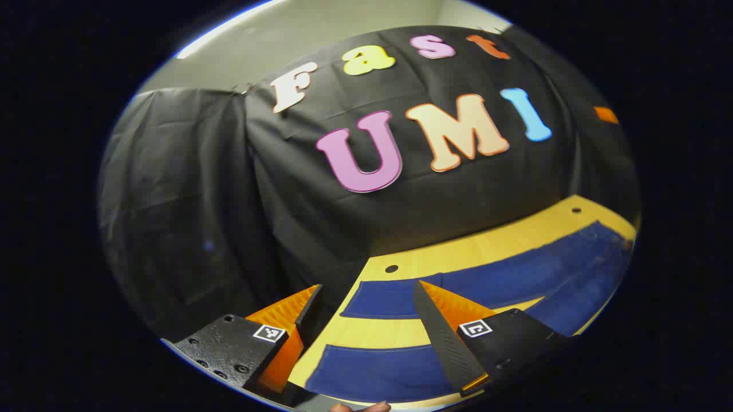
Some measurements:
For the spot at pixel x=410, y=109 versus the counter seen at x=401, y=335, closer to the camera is the counter seen at x=401, y=335.
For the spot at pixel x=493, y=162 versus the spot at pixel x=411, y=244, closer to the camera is the spot at pixel x=493, y=162.
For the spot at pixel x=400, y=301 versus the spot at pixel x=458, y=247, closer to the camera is the spot at pixel x=400, y=301.
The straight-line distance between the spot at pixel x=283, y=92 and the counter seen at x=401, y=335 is 1.124 meters.
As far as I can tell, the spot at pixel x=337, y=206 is 0.788 meters from the camera.
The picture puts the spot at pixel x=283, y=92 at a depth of 0.640 meters.
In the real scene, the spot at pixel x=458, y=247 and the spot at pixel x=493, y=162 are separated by 0.433 meters, point to point.
